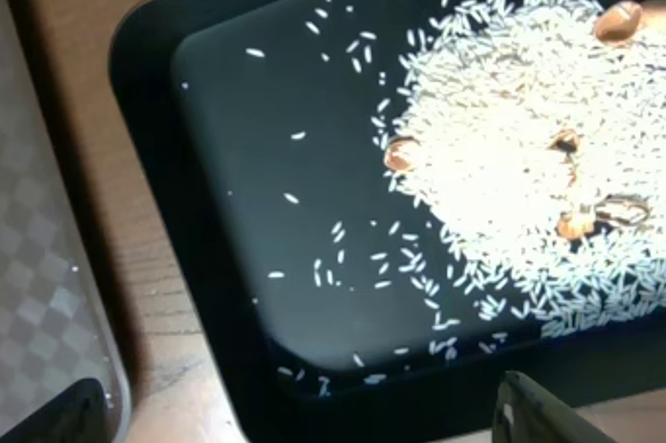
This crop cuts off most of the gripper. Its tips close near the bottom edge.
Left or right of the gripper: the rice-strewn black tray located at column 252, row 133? Left
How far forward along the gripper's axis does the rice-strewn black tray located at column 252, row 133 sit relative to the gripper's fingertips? Around 0.179 meters
